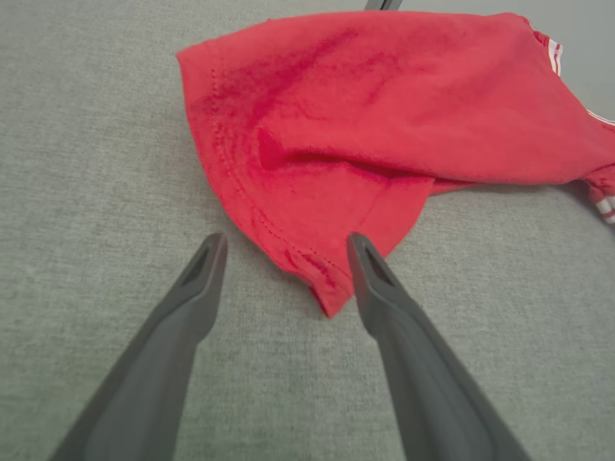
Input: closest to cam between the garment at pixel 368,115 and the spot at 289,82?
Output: the spot at 289,82
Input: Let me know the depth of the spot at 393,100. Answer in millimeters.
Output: 185 millimeters
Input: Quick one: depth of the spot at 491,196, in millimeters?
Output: 194 millimeters
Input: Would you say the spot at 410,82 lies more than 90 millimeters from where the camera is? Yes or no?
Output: yes
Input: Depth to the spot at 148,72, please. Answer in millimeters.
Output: 169 millimeters
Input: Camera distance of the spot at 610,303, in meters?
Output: 0.18 meters
